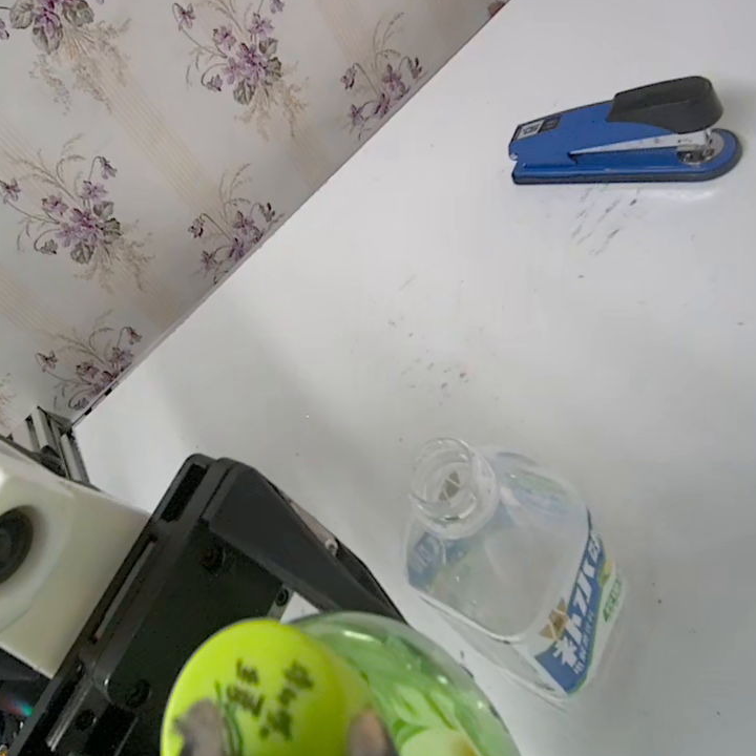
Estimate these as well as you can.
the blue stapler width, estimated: 57 mm.
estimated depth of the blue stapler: 485 mm.
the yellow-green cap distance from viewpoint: 96 mm.
